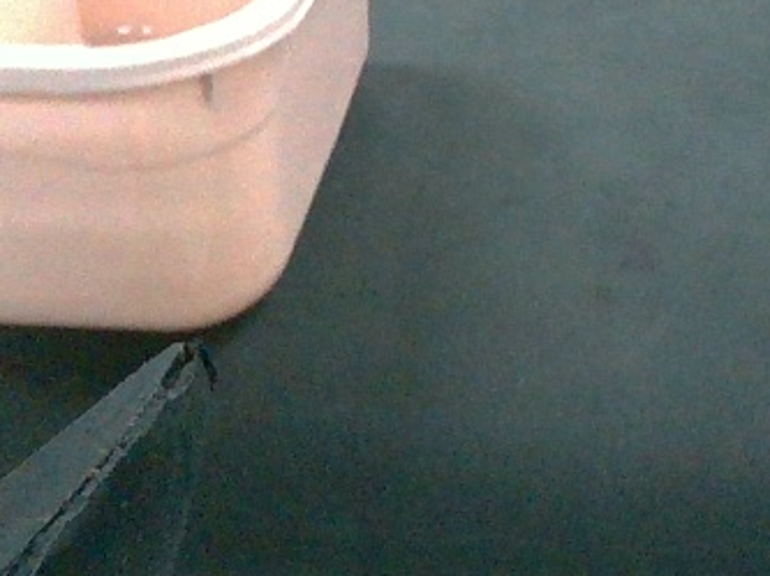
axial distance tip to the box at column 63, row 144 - 20.0 centimetres
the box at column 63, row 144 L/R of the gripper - left
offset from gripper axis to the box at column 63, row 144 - left: 16.0 centimetres and down: 8.3 centimetres
